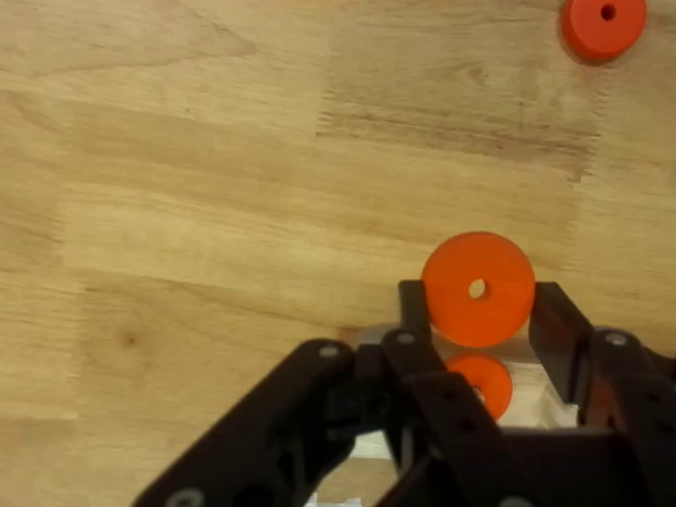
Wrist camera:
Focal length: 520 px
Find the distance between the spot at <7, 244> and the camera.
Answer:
The spot at <7, 244> sits 25.5 centimetres from the camera.
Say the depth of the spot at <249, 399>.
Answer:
The spot at <249, 399> is at a depth of 10.4 centimetres.
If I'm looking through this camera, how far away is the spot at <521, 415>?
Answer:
The camera sees the spot at <521, 415> at a depth of 25.1 centimetres.
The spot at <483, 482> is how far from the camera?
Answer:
Looking through the camera, the spot at <483, 482> is about 7.1 centimetres away.
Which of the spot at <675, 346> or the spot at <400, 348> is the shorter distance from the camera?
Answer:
Of the two, the spot at <675, 346> and the spot at <400, 348>, the one nearest the camera is the spot at <400, 348>.
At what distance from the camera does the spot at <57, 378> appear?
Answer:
The estimated depth of the spot at <57, 378> from the camera is 26.2 centimetres.
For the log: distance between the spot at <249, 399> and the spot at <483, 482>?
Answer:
A string stretched from the spot at <249, 399> to the spot at <483, 482> would measure 5.0 centimetres.
